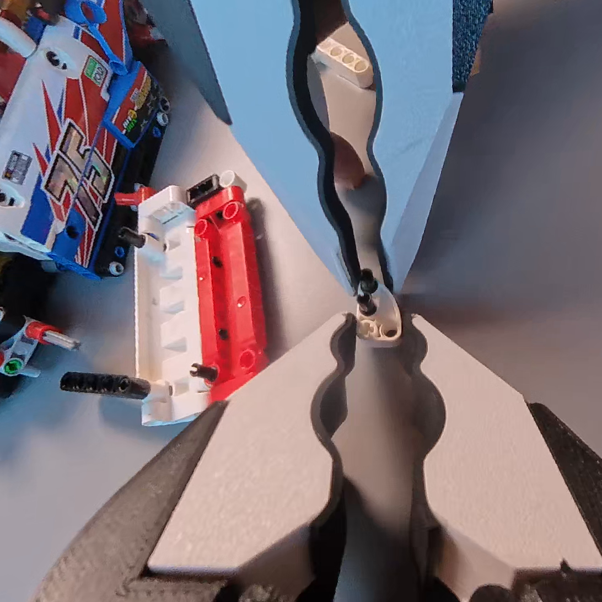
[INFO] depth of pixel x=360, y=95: 20.7 cm
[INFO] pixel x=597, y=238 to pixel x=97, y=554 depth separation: 7.1 cm
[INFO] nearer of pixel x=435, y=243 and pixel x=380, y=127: Pixel x=380, y=127
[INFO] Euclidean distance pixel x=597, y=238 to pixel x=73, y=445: 20.9 cm
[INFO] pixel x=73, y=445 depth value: 18.8 cm
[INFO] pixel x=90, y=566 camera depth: 6.6 cm
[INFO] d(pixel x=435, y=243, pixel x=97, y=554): 13.7 cm
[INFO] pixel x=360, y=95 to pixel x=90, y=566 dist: 19.9 cm
